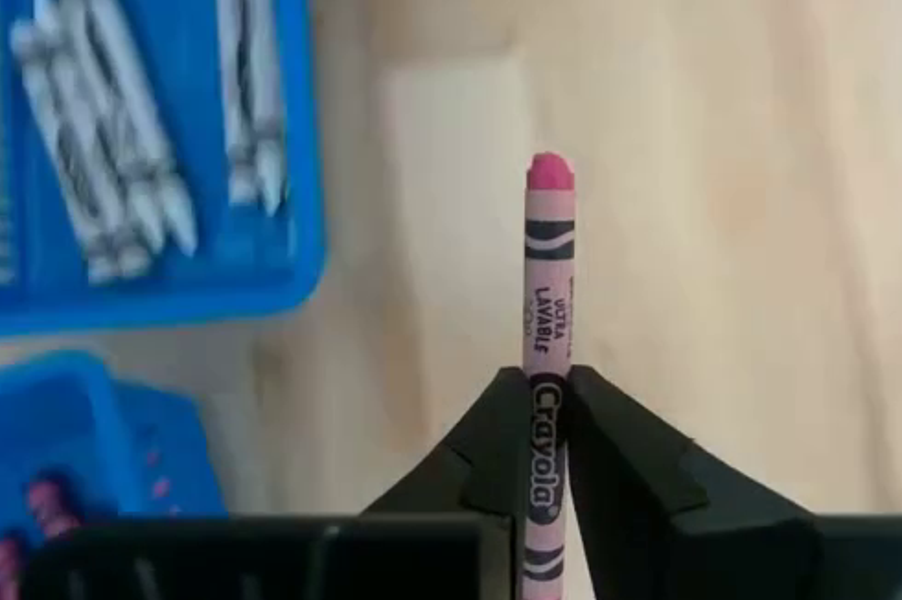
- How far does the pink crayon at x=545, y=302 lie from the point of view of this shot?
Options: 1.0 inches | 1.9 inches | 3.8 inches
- 3.8 inches
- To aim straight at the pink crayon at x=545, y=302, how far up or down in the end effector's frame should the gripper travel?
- up 0.7 inches
